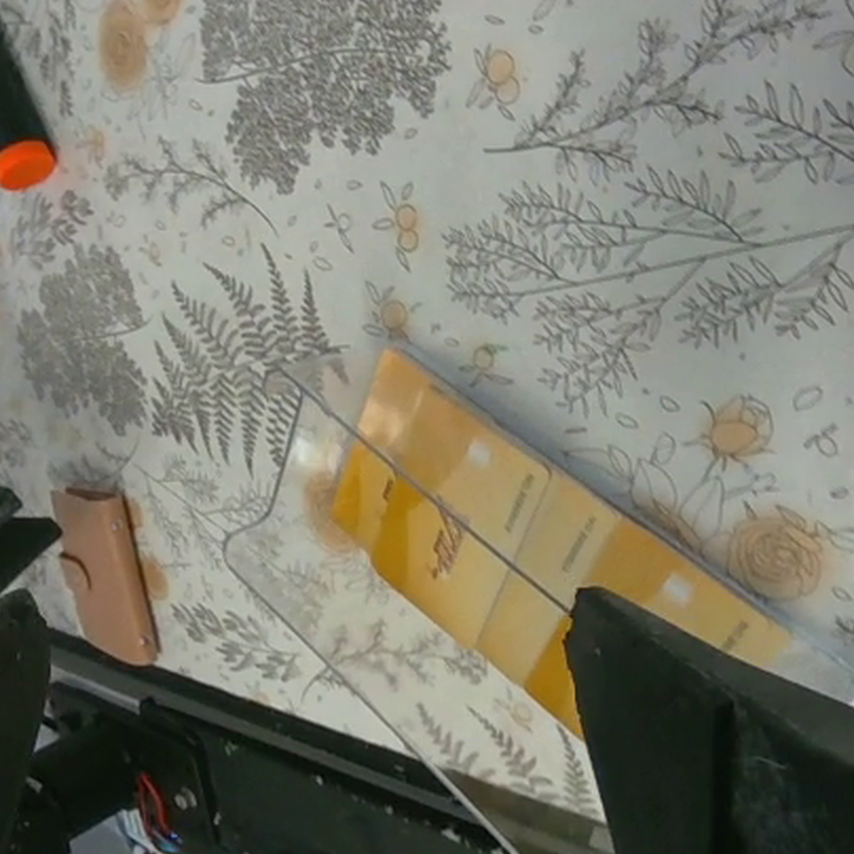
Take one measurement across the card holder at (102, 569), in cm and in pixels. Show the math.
Physical size ≈ 11.0 cm
Edges: (83, 492), (122, 660)
Apparent size = √((122 − 83)² + (660 − 492)²) = 172 px
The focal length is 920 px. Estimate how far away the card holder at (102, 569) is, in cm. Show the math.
Distance from the camera = focal length × physical size ÷ apparent size = 920 × 11.0 ÷ 172 = 58.8 cm
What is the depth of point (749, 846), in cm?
8.8
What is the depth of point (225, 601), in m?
0.49
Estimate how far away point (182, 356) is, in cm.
45.4
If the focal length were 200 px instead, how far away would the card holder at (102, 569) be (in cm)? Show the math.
Distance from the camera = focal length × physical size ÷ apparent size = 200 × 11.0 ÷ 172 = 12.8 cm
